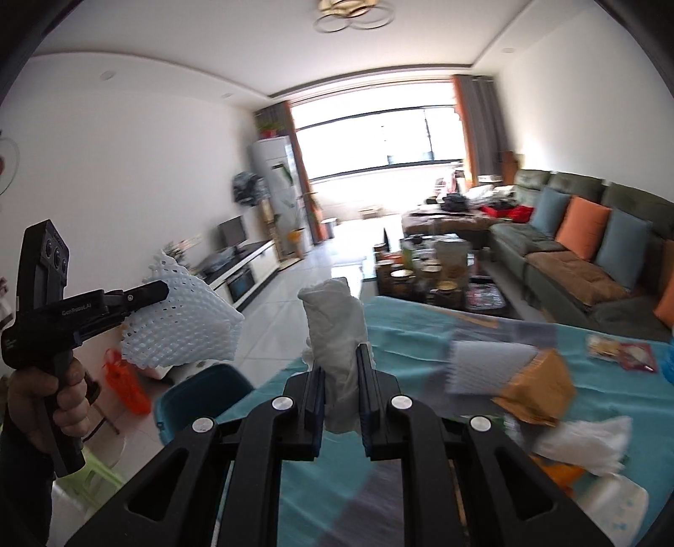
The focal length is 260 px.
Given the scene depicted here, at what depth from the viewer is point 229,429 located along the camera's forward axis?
2.72 inches

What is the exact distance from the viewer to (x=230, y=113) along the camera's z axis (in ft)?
8.741

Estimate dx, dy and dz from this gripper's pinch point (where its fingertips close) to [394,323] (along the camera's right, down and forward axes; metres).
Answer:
(0.090, 0.014, 0.287)

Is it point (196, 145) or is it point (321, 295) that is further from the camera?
point (196, 145)

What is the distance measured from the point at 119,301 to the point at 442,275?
1108 mm

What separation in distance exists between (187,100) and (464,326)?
325.4 centimetres

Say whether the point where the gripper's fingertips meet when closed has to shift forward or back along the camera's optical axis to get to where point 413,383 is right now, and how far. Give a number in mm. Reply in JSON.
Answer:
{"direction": "forward", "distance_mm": 163}

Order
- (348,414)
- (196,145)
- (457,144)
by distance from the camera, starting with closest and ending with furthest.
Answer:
(348,414)
(196,145)
(457,144)

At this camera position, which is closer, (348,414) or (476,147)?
(348,414)

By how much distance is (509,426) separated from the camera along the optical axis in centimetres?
20.0

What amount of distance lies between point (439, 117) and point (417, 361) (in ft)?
17.060

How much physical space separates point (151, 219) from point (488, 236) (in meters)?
2.975

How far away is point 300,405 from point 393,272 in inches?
44.72

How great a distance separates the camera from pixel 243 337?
1895mm

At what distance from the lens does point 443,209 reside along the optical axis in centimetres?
267.8

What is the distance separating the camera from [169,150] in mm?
1816

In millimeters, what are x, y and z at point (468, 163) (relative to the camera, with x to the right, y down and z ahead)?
(1827, -1832, 3004)

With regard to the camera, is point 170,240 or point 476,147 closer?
point 170,240

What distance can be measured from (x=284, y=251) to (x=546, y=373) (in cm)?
348.1

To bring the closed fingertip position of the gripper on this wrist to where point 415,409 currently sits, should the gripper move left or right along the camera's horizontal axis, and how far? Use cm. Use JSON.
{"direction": "right", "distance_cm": 2.2}

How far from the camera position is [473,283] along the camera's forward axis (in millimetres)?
1089

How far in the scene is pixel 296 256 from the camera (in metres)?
3.483

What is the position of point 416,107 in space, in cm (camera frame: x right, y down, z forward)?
(144.3, -346.5, 376.9)

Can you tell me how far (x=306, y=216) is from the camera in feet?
11.995

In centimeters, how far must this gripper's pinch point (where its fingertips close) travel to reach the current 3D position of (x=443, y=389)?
20.4

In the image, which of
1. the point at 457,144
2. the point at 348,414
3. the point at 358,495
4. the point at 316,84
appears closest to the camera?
the point at 348,414

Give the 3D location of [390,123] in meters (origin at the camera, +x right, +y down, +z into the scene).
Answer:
(0.958, -3.167, 4.037)
